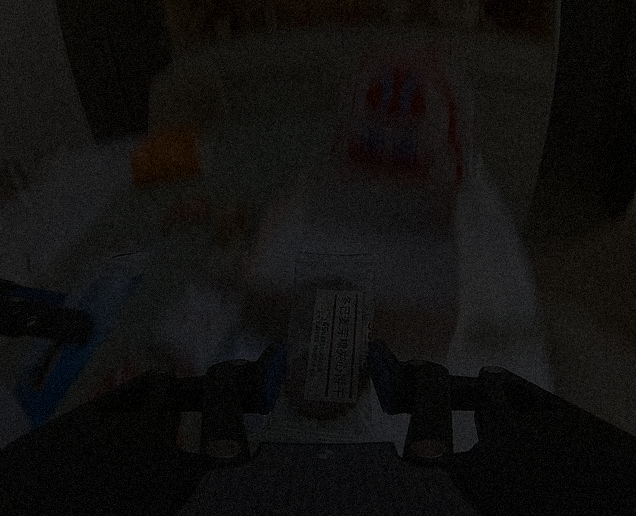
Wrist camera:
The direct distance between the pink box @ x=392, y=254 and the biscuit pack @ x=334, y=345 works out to 29.8 cm.
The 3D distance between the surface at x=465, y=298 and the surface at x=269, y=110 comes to 137.9 cm.
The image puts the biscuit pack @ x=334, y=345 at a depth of 12.9 cm.
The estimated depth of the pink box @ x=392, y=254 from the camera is 41.3 cm.
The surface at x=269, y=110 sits 146.5 cm from the camera.
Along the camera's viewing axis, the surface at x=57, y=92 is 147.8 cm out.
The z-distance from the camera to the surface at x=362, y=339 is 12.9 cm.
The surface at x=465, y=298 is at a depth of 34.8 cm.
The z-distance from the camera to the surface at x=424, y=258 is 40.1 cm.
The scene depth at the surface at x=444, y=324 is 27.9 cm.
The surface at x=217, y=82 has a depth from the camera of 130.2 cm.
